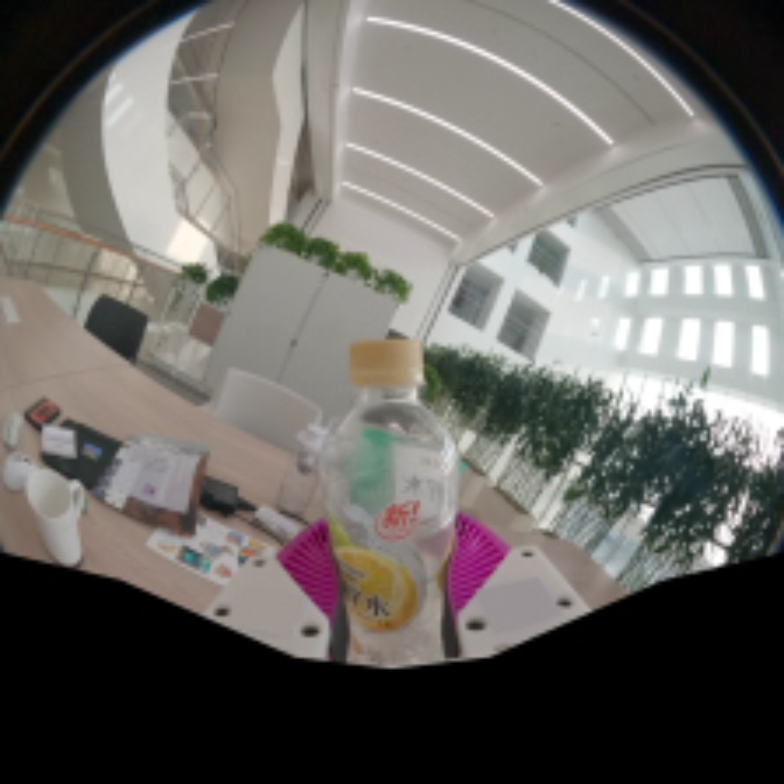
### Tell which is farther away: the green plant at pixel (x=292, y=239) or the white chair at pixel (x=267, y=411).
green plant

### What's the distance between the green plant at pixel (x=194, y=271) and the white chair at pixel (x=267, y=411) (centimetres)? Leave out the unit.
265.8

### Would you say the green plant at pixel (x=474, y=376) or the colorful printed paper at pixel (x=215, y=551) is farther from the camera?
green plant

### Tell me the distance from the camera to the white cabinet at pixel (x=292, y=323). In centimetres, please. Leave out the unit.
280.2

